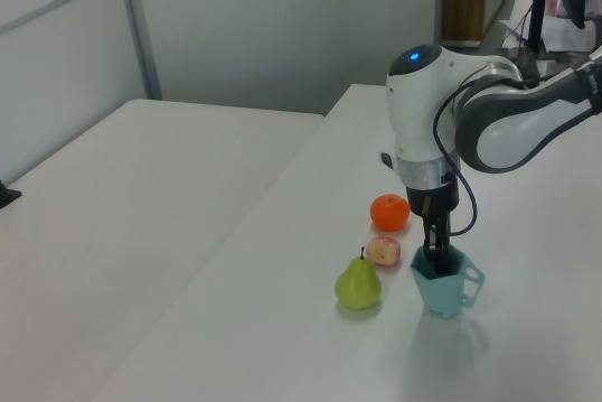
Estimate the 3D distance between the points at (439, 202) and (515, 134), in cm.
19.3
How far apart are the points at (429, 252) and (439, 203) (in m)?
0.08
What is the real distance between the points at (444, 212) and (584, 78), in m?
0.28
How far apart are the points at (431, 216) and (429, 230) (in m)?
0.03
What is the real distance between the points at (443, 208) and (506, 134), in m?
0.20
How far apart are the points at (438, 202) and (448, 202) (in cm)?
1.6
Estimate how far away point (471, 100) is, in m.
0.83
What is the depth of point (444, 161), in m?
0.92
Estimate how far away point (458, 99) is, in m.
0.87
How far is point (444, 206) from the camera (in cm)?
97.4
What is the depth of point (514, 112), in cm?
78.7
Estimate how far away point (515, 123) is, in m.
0.79
